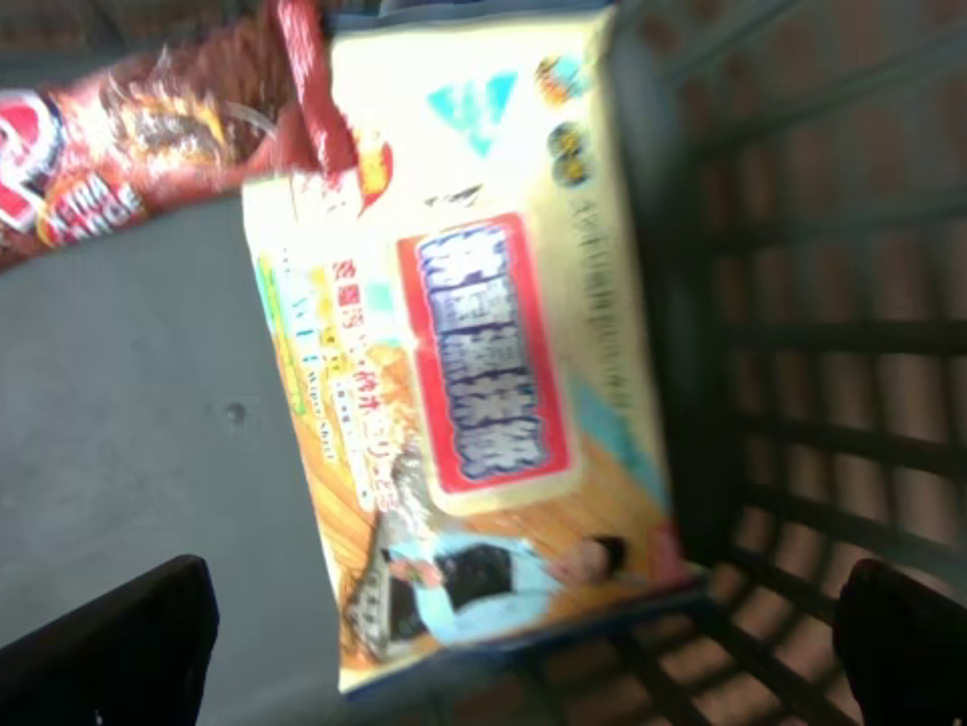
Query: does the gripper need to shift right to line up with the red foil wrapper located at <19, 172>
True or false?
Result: False
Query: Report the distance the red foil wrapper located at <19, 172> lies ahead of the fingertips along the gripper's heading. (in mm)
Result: ~126 millimeters
